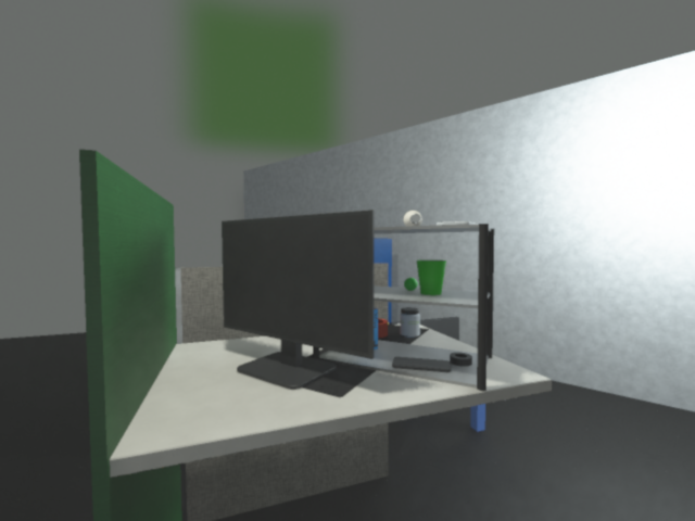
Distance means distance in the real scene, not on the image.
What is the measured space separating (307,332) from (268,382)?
0.477 ft

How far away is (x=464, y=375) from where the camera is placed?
2.630 feet

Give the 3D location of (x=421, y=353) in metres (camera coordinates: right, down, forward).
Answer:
(0.217, 0.271, 0.965)

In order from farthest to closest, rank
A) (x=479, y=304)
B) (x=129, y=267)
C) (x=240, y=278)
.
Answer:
(x=240, y=278), (x=479, y=304), (x=129, y=267)

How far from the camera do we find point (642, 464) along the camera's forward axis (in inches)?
69.86

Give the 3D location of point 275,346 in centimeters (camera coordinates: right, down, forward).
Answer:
(-23.2, 27.7, 106.1)

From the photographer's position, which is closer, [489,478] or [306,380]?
[306,380]

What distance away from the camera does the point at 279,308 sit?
86.2 cm

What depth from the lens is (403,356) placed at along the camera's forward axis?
93.8 cm

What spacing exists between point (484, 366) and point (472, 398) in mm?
75

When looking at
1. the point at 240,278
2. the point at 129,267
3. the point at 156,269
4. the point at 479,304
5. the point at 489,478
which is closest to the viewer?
the point at 129,267

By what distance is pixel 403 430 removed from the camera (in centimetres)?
210.9

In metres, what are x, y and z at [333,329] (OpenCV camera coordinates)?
(-0.031, 0.159, 0.765)

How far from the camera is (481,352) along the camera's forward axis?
0.727 meters

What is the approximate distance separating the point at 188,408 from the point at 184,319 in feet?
2.566

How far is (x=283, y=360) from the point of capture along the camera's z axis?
87.5 cm

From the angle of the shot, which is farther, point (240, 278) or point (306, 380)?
point (240, 278)

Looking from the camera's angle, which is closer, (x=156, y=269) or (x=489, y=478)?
(x=156, y=269)

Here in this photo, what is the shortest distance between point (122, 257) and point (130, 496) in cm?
43.1

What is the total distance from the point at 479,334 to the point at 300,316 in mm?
419

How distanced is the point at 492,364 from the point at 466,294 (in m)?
0.201

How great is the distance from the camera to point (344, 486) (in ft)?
5.300

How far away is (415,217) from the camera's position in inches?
34.43
